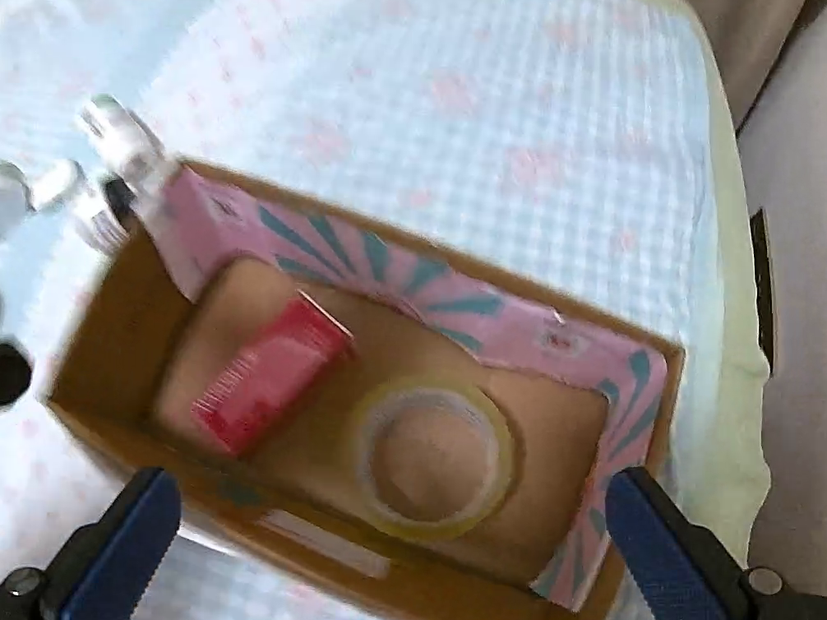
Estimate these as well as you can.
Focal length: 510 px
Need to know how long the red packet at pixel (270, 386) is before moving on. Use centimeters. 10.3 centimeters
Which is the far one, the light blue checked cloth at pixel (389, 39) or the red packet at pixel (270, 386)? the light blue checked cloth
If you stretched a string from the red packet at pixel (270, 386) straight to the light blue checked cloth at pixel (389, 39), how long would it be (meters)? 0.338 meters
